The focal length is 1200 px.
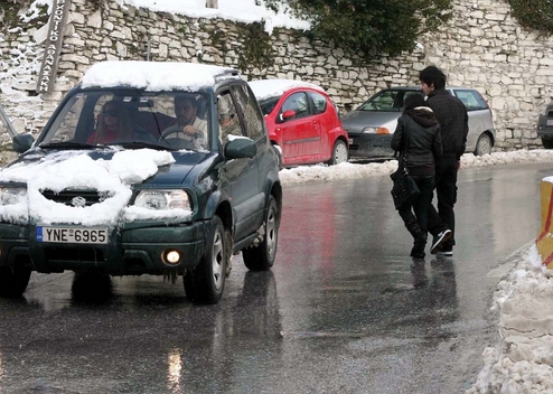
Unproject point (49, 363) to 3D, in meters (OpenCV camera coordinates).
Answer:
(-1.29, 0.95, 6.84)

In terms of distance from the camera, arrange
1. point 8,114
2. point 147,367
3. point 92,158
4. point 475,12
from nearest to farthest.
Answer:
point 147,367 < point 92,158 < point 8,114 < point 475,12

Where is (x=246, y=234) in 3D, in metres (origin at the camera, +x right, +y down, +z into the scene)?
(-0.24, 0.31, 9.77)

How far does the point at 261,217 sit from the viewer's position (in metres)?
10.3

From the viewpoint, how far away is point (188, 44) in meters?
27.1

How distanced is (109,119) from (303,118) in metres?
12.6

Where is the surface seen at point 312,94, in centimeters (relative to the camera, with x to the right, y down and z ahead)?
(68, -192, 2247)

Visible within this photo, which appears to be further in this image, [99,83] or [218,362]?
[99,83]

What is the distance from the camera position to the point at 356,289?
958 cm

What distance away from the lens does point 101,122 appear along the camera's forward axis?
9.51 metres

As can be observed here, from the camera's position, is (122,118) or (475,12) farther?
(475,12)

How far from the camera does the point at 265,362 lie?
6.91 meters

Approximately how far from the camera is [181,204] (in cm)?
838

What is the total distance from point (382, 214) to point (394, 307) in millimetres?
6664

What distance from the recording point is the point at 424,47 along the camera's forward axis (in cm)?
3306

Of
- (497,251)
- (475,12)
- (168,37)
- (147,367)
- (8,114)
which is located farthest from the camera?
(475,12)

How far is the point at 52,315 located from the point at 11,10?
51.9 ft

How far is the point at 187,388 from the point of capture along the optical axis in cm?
625

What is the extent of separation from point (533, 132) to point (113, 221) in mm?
28309

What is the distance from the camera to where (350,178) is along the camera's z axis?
2147 centimetres

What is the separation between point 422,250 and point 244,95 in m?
2.30

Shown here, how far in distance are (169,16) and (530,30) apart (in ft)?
44.2

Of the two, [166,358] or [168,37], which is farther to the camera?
[168,37]
